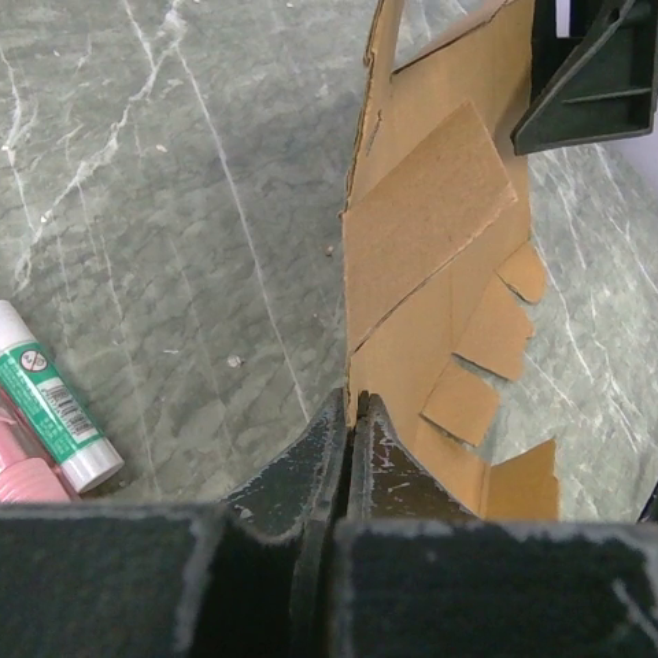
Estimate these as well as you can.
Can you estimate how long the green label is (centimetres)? 4.6 centimetres
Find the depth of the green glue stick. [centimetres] 22.5 centimetres
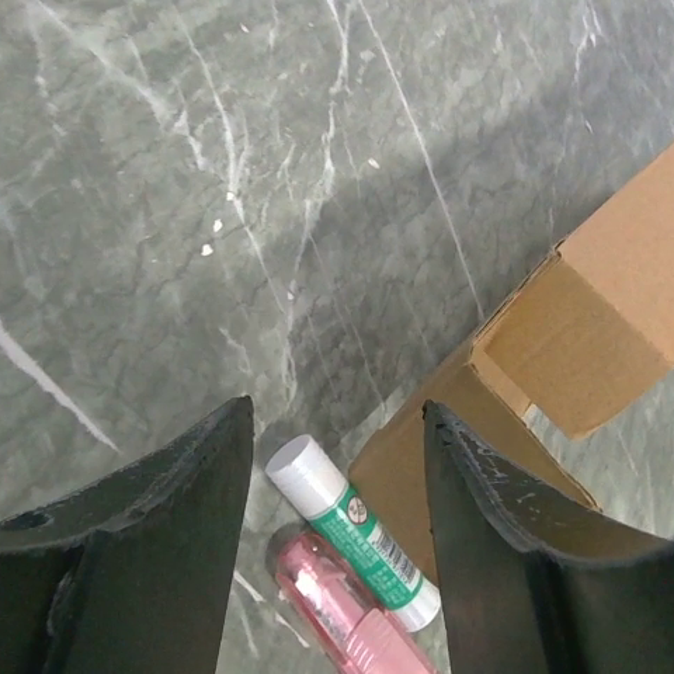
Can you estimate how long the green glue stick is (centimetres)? 8.4 centimetres
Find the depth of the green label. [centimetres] 20.6 centimetres
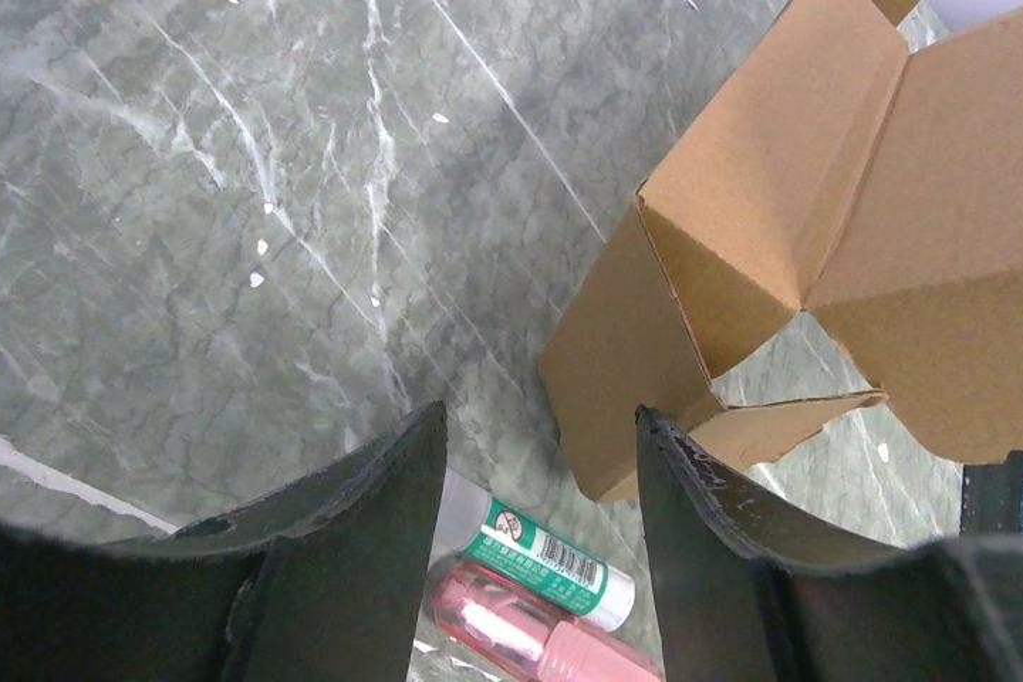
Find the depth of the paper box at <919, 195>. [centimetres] 15.2 centimetres
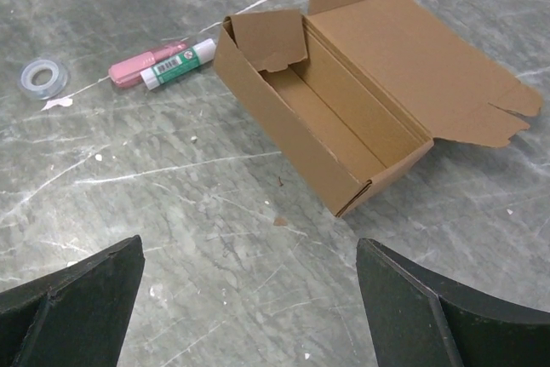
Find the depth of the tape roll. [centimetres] 38.2 centimetres
